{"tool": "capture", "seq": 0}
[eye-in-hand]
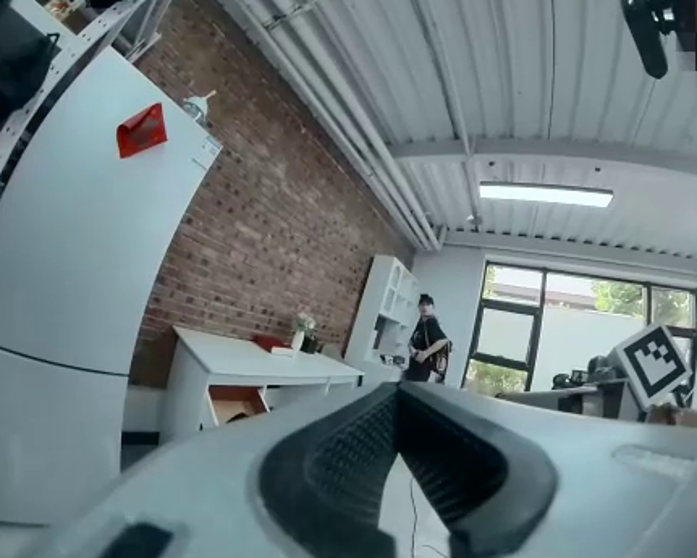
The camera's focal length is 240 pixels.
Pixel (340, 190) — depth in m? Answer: It's 2.23 meters away.
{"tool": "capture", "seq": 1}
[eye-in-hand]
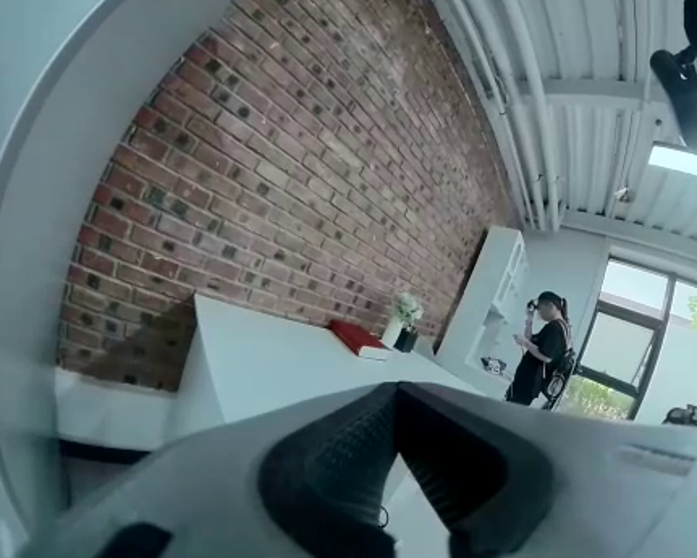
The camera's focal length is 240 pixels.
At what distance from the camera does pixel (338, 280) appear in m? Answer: Its depth is about 1.10 meters.
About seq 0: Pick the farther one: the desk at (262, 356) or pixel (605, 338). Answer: The more distant is pixel (605, 338).
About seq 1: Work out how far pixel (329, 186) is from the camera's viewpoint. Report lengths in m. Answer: 0.93 meters, roughly.
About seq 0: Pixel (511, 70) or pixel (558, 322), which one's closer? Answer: That's pixel (511, 70).
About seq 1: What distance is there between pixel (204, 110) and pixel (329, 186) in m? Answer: Around 0.50 meters, point to point.
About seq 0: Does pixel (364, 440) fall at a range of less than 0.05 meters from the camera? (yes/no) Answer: no
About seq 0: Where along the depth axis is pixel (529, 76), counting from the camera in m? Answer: Estimated at 1.06 meters.
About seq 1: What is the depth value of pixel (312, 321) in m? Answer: 1.08 meters, roughly.
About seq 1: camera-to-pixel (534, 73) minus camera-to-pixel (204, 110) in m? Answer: The gap is 0.27 meters.
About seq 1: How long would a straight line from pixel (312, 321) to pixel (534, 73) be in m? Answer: 1.82 meters or so.
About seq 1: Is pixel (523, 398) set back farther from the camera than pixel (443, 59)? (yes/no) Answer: yes
